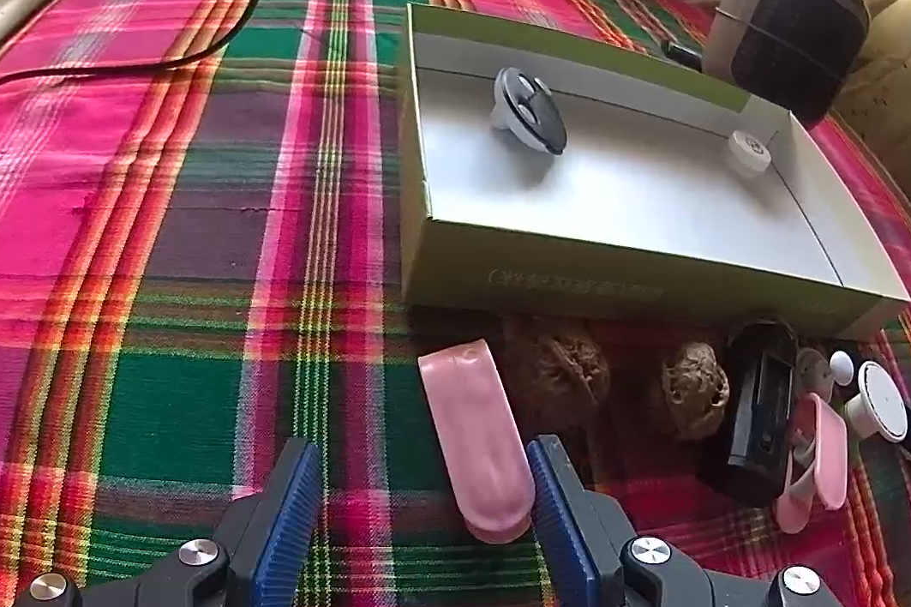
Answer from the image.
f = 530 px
Sweeping your eyes across from the right edge, would the box at (x=642, y=221) be seen before or after the midpoint? Answer: before
Moving sideways at a steady speed, the box at (x=642, y=221) would exit the picture quickest by heading which way, right or left? Answer: right
